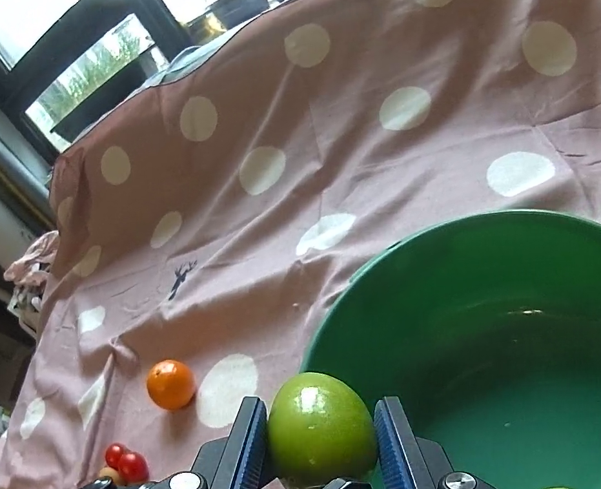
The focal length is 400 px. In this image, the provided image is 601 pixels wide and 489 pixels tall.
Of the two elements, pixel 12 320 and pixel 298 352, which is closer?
pixel 298 352

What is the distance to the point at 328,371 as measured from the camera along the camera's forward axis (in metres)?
0.21

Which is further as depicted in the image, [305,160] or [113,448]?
[305,160]

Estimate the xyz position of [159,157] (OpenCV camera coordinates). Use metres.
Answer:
(-0.234, -0.149, 0.627)

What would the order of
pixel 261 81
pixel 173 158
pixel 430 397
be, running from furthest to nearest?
pixel 173 158
pixel 261 81
pixel 430 397

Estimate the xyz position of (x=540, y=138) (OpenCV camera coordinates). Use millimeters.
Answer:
(244, -119, 350)

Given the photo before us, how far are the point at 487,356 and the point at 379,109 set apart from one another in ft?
1.14

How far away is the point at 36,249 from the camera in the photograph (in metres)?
0.78

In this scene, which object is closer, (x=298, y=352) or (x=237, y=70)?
(x=298, y=352)

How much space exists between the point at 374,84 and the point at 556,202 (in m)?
0.29

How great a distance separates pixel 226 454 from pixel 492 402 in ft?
0.62

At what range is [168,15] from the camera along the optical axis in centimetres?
104.0

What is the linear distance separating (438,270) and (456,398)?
8.2 centimetres

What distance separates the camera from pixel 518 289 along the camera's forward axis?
8.77 inches

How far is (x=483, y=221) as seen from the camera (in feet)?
0.71

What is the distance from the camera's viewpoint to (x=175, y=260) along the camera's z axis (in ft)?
1.74

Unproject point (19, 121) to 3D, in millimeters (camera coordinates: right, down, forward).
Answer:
(-1048, -507, 1179)

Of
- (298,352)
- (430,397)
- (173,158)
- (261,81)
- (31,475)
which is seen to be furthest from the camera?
(173,158)

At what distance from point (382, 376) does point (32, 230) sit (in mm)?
1326

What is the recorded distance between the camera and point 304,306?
0.33 metres

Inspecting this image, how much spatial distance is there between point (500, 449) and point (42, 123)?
166.3cm

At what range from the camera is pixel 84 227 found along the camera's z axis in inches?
27.43

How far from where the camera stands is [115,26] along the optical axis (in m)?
1.04
